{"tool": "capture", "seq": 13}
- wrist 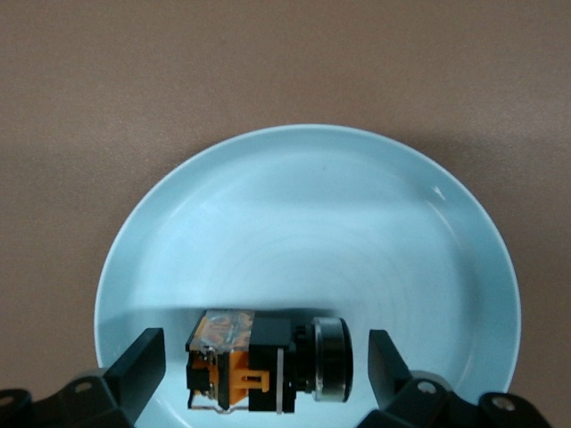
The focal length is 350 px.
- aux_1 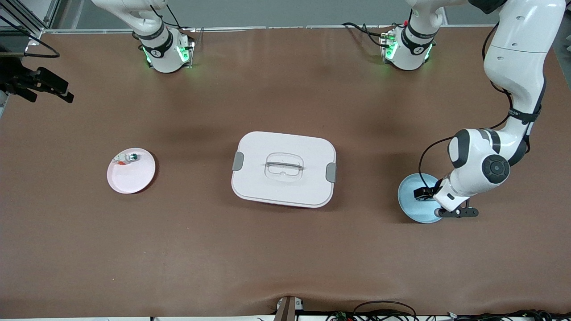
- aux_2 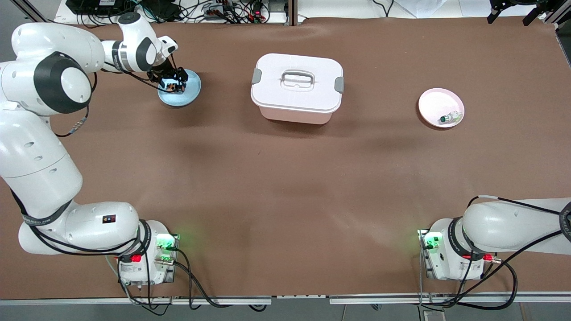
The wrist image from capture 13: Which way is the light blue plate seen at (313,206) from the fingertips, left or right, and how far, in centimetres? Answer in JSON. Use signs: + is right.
{"right_cm": 2.1}
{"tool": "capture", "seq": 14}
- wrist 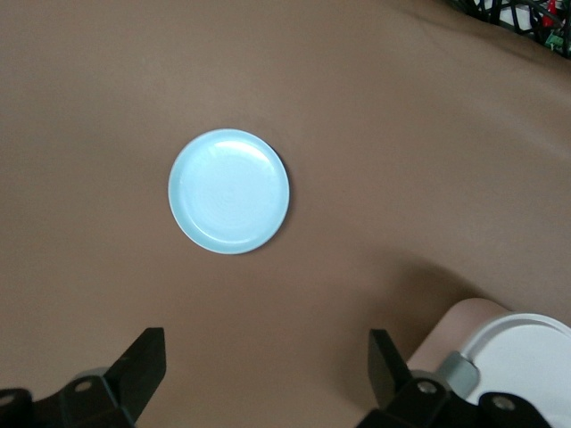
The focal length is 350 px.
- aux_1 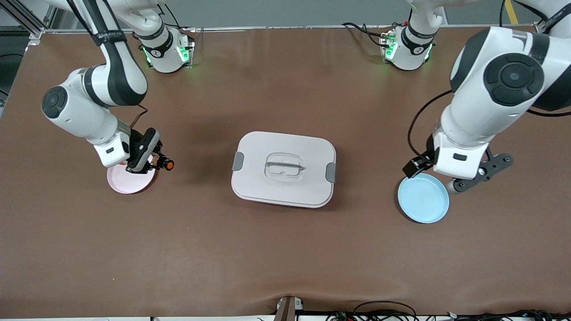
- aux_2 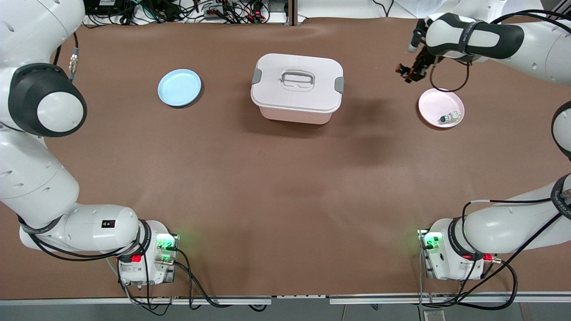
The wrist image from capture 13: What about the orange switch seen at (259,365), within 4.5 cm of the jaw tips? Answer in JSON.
{"answer": true}
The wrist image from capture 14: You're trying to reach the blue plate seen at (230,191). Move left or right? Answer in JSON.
{"answer": "left"}
